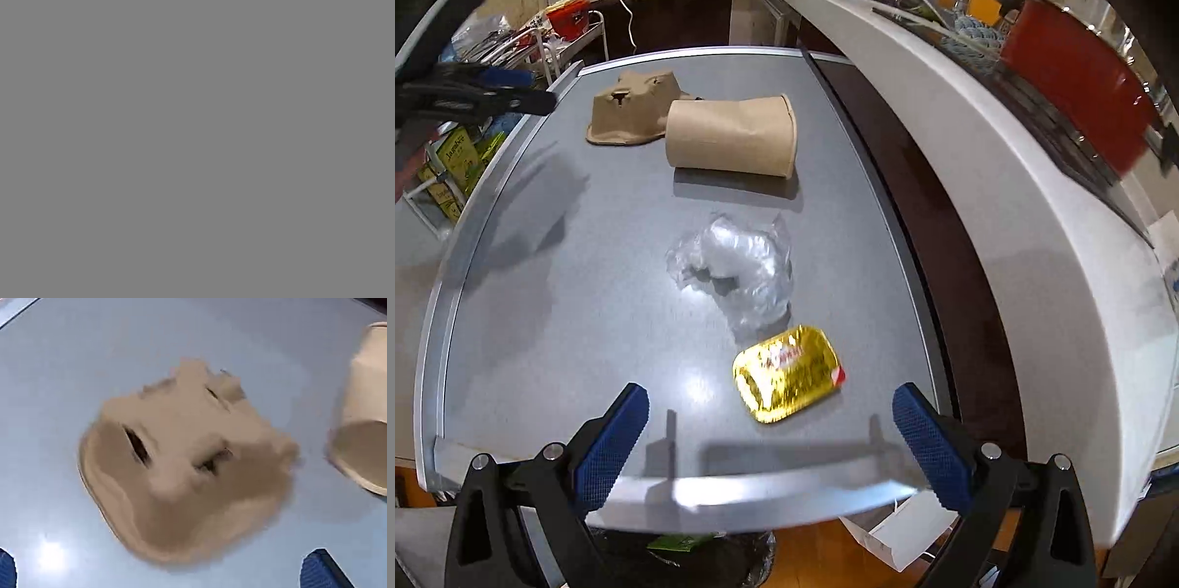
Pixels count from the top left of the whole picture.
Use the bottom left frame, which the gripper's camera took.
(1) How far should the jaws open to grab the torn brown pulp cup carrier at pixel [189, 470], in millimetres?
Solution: About 92 millimetres.
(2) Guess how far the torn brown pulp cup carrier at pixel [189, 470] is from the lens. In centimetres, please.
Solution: Looks like 16 centimetres.
